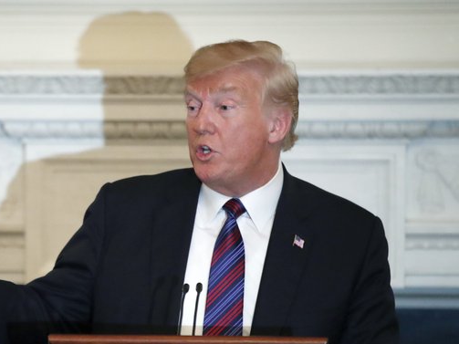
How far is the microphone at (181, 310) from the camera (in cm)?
772.6
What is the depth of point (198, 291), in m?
7.613
